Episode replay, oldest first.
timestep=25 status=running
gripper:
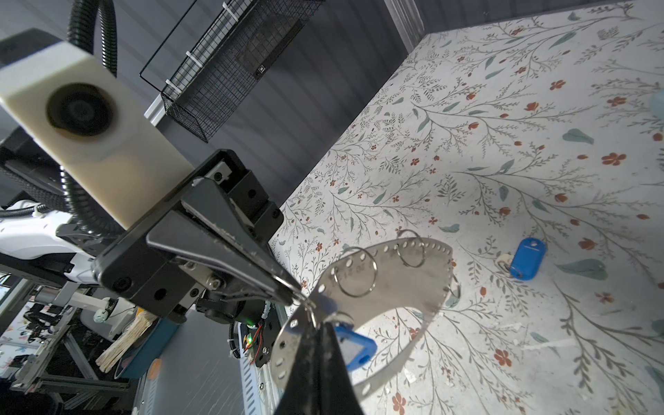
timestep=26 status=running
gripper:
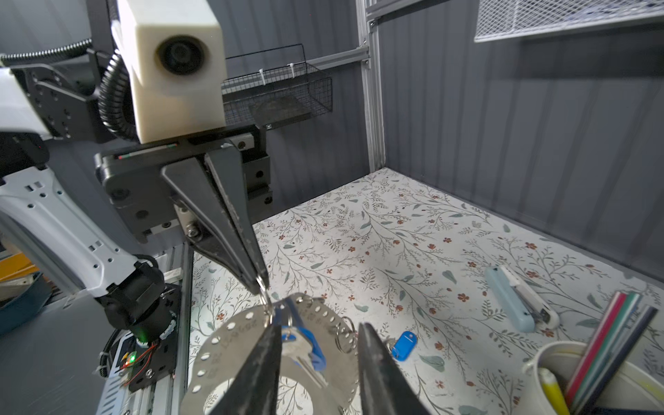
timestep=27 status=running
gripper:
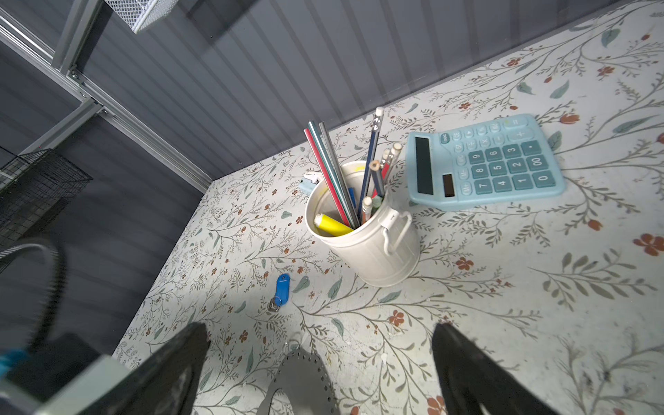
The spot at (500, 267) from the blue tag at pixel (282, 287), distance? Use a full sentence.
A string stretched from the spot at (500, 267) to the blue tag at pixel (282, 287) would measure 28.6 centimetres.
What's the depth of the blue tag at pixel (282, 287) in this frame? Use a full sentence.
The blue tag at pixel (282, 287) has a depth from the camera of 37.1 centimetres.
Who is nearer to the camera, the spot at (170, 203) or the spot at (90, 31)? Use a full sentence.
Of the spot at (170, 203) and the spot at (90, 31), the camera is closer to the spot at (90, 31).
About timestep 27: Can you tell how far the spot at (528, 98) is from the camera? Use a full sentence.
The estimated depth of the spot at (528, 98) from the camera is 31.2 centimetres.
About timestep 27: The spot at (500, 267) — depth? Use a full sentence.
Seen from the camera, the spot at (500, 267) lies at a depth of 22.8 centimetres.
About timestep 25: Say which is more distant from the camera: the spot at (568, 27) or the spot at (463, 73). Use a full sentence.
Looking at the spot at (568, 27) and the spot at (463, 73), the one further back is the spot at (463, 73).
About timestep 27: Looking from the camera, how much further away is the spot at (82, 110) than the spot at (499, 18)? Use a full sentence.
Compared with the spot at (499, 18), the spot at (82, 110) is farther from the lens by 26.9 centimetres.
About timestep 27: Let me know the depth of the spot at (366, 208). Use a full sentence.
Measured from the camera, the spot at (366, 208) is 16.6 centimetres away.
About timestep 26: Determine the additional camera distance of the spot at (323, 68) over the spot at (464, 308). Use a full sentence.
Along the optical axis, the spot at (323, 68) is offset behind the spot at (464, 308) by 33.3 centimetres.
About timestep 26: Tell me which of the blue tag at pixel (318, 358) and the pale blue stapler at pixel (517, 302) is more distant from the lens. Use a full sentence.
Seen from the camera, of the blue tag at pixel (318, 358) and the pale blue stapler at pixel (517, 302) the further one is the pale blue stapler.
